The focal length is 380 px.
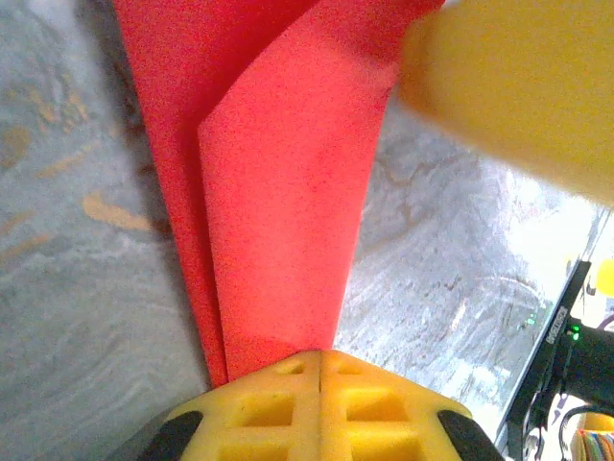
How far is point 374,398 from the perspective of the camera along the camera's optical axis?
0.234ft

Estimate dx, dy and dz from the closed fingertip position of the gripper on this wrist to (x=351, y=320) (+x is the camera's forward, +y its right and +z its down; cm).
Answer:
(1.2, 1.0, -1.0)

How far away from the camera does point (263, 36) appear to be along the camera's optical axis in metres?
0.064

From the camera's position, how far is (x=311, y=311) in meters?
0.086

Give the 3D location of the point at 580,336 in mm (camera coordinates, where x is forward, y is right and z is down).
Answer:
(306, 221, 87)

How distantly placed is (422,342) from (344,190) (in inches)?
3.24

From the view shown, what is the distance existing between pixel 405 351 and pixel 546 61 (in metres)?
0.107

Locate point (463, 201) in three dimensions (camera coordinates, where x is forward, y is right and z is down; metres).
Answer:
(0.145, 0.059, -0.011)

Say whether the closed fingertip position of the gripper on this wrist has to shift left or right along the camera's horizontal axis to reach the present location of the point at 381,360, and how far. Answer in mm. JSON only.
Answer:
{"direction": "right", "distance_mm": 21}

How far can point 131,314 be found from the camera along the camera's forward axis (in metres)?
0.061

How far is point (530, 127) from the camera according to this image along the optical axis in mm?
48

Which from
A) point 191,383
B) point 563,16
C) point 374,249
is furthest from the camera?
point 374,249

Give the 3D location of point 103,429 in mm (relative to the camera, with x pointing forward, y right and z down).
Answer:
(61, -34, 32)

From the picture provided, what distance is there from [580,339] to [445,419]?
0.319 meters

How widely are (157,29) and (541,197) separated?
0.769 ft

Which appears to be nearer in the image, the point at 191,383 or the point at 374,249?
the point at 191,383

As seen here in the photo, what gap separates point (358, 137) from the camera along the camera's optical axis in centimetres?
8.5

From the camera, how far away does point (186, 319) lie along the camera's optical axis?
0.068 metres

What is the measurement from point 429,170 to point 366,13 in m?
0.057

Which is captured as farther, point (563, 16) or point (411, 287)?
point (411, 287)

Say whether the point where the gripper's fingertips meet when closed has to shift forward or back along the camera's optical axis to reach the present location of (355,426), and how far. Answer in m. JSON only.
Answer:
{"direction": "back", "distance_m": 0.033}

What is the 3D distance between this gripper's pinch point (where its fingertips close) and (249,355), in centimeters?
2.4

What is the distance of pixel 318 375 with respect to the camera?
0.077 metres

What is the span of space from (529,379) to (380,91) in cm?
28.2

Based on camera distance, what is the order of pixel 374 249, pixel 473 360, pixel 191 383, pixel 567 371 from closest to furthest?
pixel 191 383, pixel 374 249, pixel 473 360, pixel 567 371

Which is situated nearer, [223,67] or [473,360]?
[223,67]

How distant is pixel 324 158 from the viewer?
7.9 centimetres
